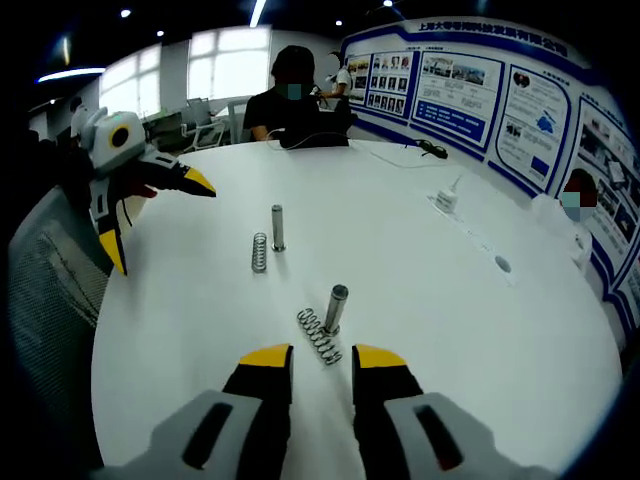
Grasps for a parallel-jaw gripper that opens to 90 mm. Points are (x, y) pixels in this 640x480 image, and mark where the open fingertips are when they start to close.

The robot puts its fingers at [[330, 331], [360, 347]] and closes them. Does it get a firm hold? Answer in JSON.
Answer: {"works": false, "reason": "finger_hits_object"}

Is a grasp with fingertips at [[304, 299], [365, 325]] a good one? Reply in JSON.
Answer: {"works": true}

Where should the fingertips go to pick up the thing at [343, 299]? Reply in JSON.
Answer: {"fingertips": [[310, 324], [328, 293]]}

